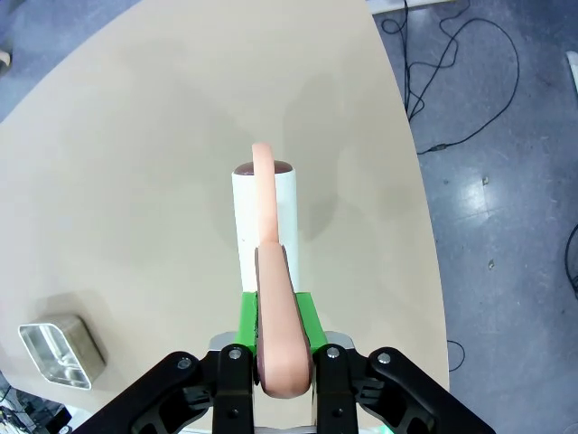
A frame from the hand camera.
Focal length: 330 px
Depth reading at the surface at (x=210, y=113)? (in inches) Roughly is fine. Return JSON. -> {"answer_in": 13}
How far is the surface at (x=330, y=65) from where the picture was taken? (in inches) Roughly is fine. Return JSON. -> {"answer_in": 11}
distance from the surface at (x=330, y=65) to the surface at (x=210, y=113)? (in inches) Roughly is fine. Return JSON. -> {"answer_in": 5}
which is deeper the surface at (x=40, y=199) or the surface at (x=480, y=254)
Return JSON. -> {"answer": "surface at (x=480, y=254)"}
